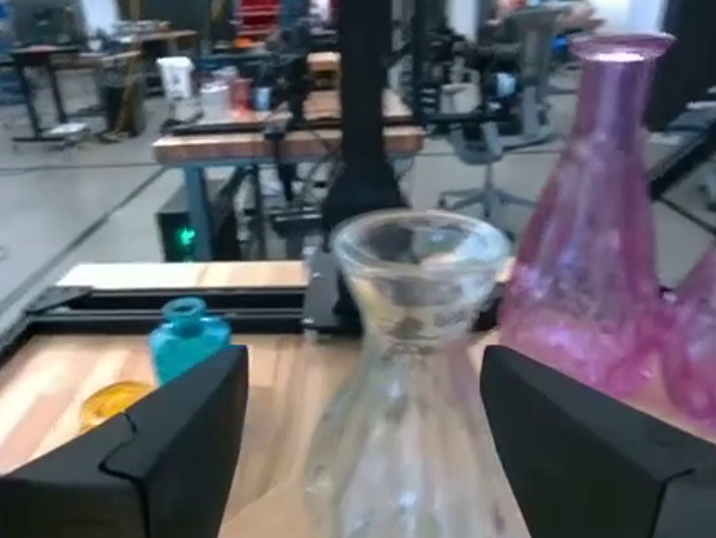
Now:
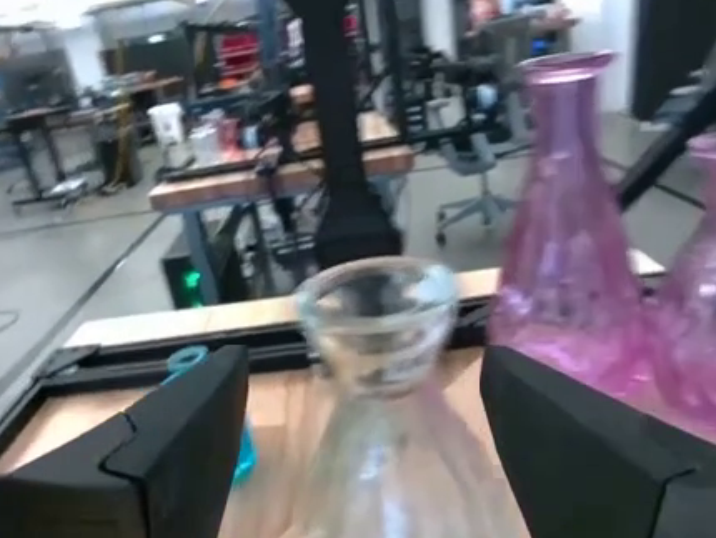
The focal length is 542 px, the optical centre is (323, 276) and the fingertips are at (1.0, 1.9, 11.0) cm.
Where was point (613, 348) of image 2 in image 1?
[624, 343]
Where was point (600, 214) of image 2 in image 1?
[630, 203]
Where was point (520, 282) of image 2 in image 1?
[539, 265]
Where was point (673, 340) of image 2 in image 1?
[688, 339]
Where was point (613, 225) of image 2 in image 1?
[642, 216]
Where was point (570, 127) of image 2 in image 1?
[612, 110]
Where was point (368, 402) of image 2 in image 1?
[395, 354]
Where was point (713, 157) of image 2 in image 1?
out of view
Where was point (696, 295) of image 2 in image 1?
out of view
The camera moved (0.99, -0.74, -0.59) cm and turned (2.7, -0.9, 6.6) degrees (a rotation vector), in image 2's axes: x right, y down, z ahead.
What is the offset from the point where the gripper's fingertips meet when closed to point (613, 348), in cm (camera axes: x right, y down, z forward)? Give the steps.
Same point in image 1: (624, 343)
Lens distortion: small
Corrected for the turn = (624, 343) rotated by (-2.7, 0.9, -6.6) degrees = (644, 334)
Disparity in x = 644 − 613 = 31 px
Pixels from centre = 644 − 323 = 321 px
Depth = (focal length × move right − pixels from centre × move ahead) / disparity = (542 × 0.99 − 321 × (-0.59)) / 31 = (536.58 − (-189.39)) / 31 = 725.97 / 31 = 23.4 cm
Right of the camera ≈ 12.7 cm
Down from the camera ≈ 3.2 cm
Offset = (right, down, depth) − fingertips = (12.7, 3.2, 23.4) − (1.0, 1.9, 11.0) = (11.7, 1.3, 12.4) cm
Would closing now pinch that exact spot? no
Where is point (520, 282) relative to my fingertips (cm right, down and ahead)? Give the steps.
Same point in image 1: (539, 265)
Lens distortion: small
Corrected for the turn = (539, 265) rotated by (-2.7, 0.9, -6.6) degrees = (547, 265)
Disparity in x = 547 − 520 = 27 px
Pixels from centre = 547 − 323 = 224 px
Depth = (focal length × move right − pixels from centre × move ahead) / disparity = (542 × 0.99 − 224 × (-0.59)) / 27 = (536.58 − (-132.16)) / 27 = 668.74 / 27 = 24.8 cm
Right of the camera = (x − centre x) × depth / focal length = (520 − 323) × 24.8 / 542 = 9.0 cm
Down from the camera = (y − centre y) × depth / focal length = (282 − 276) × 24.8 / 542 = 0.3 cm
Offset = (right, down, depth) − fingertips = (9.0, 0.3, 24.8) − (1.0, 1.9, 11.0) = (8.0, -1.6, 13.8) cm
Would closing now pinch that exact spot? no
